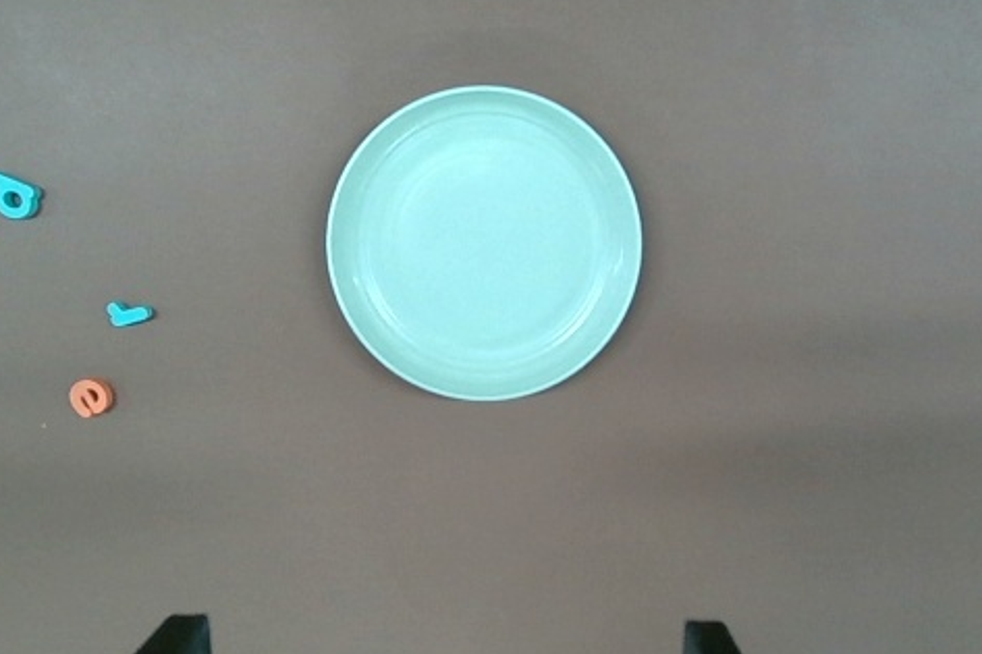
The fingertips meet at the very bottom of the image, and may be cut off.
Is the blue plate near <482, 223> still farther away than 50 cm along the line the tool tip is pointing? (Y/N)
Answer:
N
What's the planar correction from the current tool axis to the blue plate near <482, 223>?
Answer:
left 0.2 cm, up 9.7 cm
